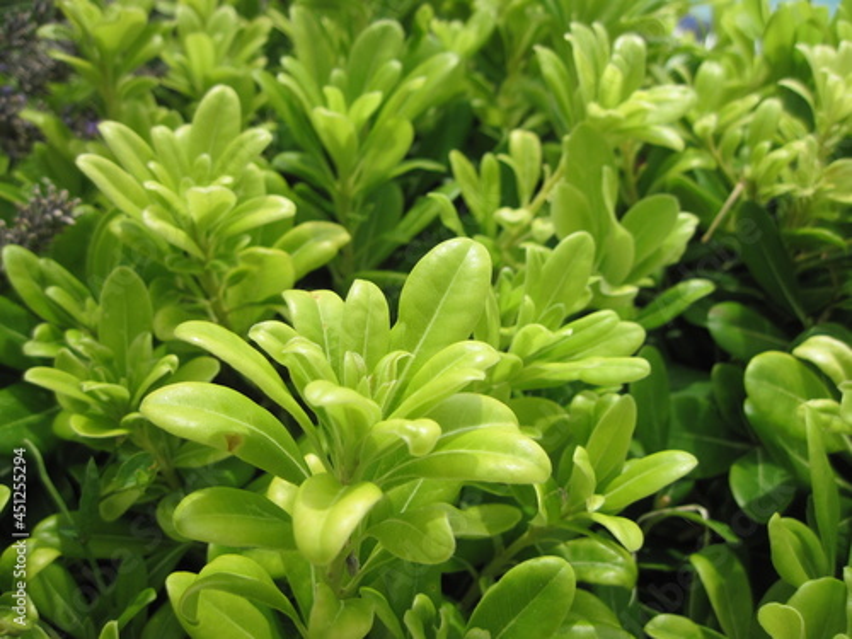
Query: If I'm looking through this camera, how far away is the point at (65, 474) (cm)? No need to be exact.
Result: about 56 cm
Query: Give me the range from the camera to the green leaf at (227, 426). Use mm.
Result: about 425 mm
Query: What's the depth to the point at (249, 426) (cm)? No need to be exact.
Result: about 43 cm
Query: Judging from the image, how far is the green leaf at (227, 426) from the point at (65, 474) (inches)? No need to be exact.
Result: about 7 in
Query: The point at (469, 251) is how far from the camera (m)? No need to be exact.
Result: about 0.46 m
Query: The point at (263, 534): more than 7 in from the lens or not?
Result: yes
